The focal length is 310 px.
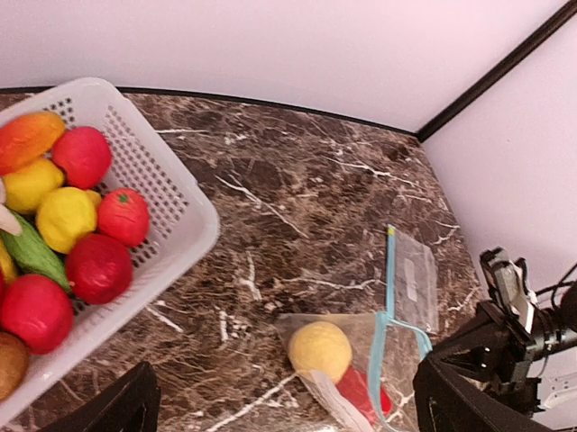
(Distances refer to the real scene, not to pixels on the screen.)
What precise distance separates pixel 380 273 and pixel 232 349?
301 mm

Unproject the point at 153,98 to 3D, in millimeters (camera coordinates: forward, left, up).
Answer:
(464, 213, 199)

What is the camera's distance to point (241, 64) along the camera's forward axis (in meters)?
0.512

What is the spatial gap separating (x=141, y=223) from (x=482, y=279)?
0.812m

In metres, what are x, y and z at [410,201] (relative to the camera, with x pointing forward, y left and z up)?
(0.673, -0.300, 0.037)

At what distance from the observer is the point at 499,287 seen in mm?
230

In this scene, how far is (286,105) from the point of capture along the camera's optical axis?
64.0 centimetres

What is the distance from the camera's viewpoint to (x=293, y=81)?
1.924 feet

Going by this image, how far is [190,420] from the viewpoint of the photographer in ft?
0.949

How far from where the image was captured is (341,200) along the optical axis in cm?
55.9

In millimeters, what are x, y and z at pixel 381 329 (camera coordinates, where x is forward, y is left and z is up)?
(245, -87, -97)

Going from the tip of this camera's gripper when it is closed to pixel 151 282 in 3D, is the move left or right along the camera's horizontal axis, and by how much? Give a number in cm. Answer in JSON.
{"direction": "left", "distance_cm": 11.5}

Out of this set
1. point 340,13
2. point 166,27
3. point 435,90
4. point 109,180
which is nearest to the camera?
point 109,180

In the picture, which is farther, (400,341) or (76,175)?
(400,341)

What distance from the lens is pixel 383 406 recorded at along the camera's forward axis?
12.86 inches

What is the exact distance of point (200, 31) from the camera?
16.56 inches

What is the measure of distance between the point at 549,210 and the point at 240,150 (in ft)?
2.482

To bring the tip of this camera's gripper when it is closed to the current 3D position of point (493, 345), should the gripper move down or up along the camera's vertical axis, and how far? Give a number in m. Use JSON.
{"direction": "down", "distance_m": 0.070}

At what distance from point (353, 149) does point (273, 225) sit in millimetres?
300

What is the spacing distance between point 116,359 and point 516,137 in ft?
3.167

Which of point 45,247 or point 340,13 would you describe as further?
point 340,13

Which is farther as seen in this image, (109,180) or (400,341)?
(400,341)

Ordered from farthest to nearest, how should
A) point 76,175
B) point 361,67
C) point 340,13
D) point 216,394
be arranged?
point 361,67, point 340,13, point 216,394, point 76,175

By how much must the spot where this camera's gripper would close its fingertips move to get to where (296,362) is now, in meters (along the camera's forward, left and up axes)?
(0.245, -0.016, -0.117)

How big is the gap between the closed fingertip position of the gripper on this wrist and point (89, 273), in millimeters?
237

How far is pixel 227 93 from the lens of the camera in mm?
569

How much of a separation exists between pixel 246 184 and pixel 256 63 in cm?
23.8
